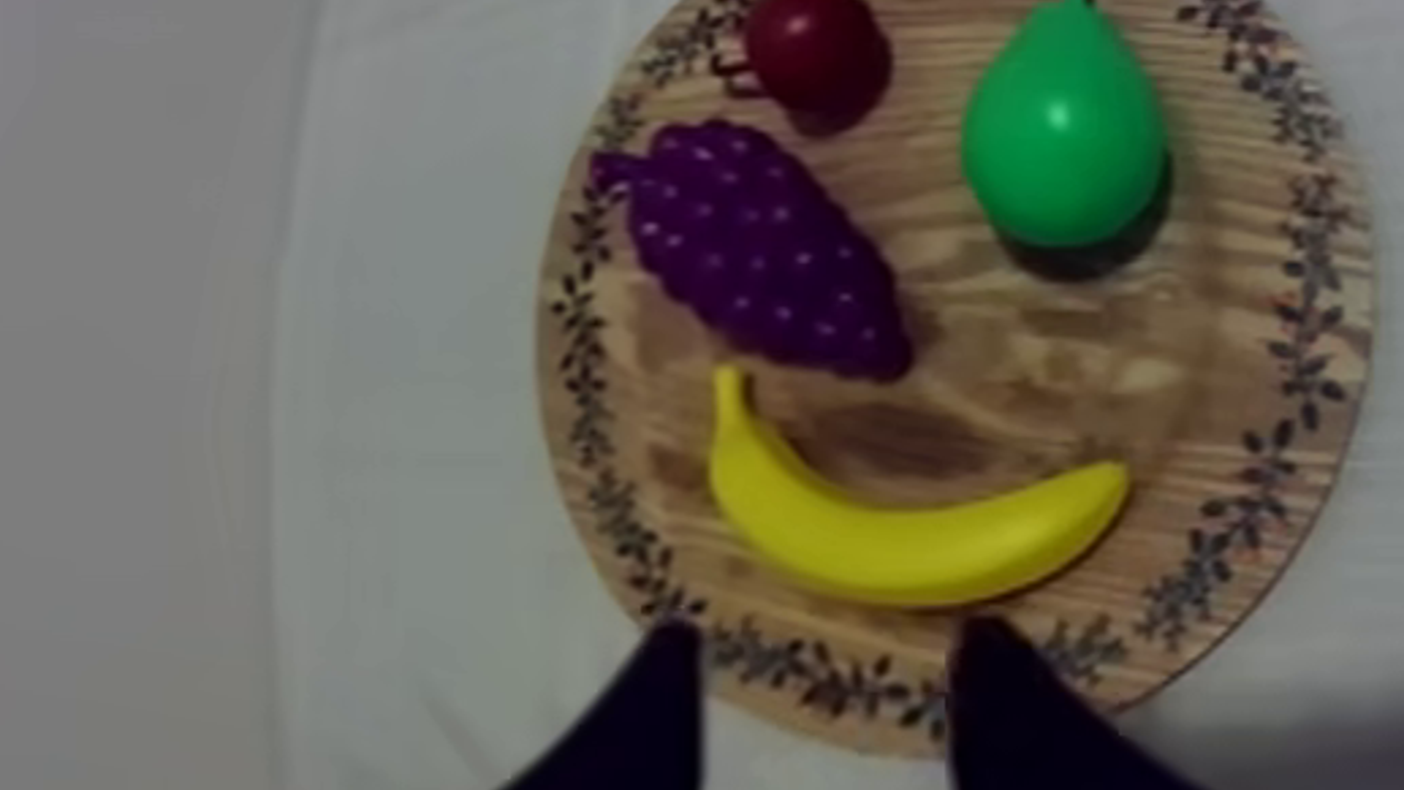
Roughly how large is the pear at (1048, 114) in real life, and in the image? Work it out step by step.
Actual span: about 6.9 cm
Opposite edges: (1006, 42), (1120, 234)
Span in the image = sqrt((1120 - 1006)^2 + (234 - 42)^2) = 223 px
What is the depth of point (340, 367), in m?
0.52
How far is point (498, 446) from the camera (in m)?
0.47
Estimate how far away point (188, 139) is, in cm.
49.3
